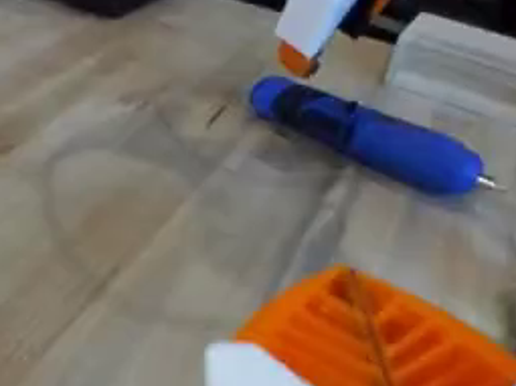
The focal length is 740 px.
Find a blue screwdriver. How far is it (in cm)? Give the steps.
Pixel: (395, 146)
Endpoints: (253, 88), (498, 189)
Span in the image = √((498 − 253)² + (189 − 88)²) = 265 px
Physical span ≈ 22.4 cm
Depth = focal length × physical span ÷ span in the image = 740 × 22.4 ÷ 265 = 62.6 cm
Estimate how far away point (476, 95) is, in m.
0.759
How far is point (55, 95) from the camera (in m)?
0.631
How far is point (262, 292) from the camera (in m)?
0.459
